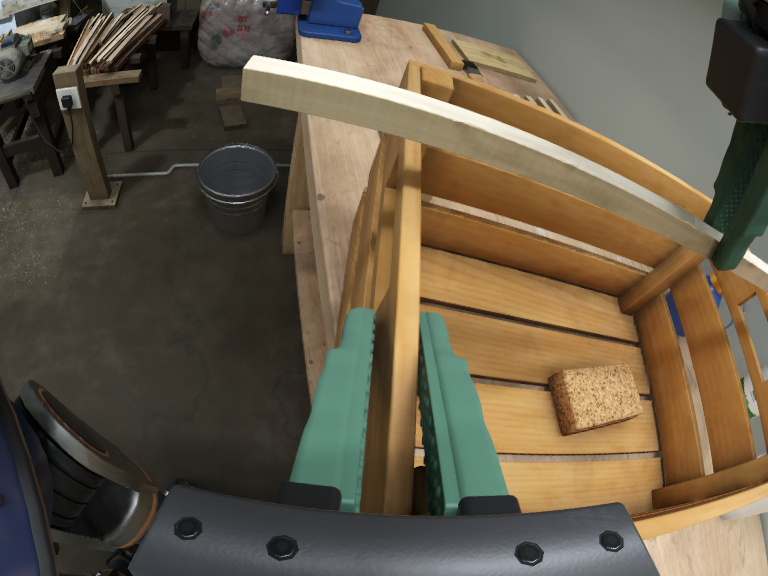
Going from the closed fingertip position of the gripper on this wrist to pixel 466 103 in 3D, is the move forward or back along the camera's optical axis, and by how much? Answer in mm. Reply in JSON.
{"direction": "forward", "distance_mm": 112}

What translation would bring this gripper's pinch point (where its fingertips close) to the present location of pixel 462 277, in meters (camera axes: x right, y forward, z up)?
(0.080, 0.255, 0.028)

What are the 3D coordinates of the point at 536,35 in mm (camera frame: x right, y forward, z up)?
(415, 880, 687)

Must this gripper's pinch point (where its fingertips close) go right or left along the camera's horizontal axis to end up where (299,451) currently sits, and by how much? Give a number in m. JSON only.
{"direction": "left", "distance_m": 0.023}

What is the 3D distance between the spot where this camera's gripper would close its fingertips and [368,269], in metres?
0.07

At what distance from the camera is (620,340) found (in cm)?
45.0

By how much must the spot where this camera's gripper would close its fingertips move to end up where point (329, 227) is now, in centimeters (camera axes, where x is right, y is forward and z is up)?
(-6.3, 25.7, 8.2)

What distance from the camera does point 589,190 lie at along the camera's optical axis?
164 millimetres

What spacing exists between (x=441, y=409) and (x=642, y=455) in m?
0.43

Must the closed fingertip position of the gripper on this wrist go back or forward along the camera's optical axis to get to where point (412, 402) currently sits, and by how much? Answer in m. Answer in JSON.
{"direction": "back", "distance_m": 0.043}

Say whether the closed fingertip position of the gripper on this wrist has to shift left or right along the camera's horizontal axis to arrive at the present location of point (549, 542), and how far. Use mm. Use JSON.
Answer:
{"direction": "right", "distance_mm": 22}

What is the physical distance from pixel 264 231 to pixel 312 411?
1469 mm

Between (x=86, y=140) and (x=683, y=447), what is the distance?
5.628ft

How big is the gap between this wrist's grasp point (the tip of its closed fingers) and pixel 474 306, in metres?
0.26

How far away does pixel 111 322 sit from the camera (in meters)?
1.11

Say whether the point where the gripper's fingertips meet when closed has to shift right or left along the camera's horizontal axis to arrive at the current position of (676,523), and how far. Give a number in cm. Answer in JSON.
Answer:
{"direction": "right", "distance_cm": 12.5}

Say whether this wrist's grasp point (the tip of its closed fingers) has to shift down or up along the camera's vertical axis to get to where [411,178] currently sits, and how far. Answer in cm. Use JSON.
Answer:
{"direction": "up", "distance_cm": 6.9}

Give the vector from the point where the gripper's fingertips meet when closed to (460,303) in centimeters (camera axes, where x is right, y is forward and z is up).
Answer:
(7.4, 23.5, 0.1)

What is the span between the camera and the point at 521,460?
0.34 metres

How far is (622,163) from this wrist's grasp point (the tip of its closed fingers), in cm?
28.4
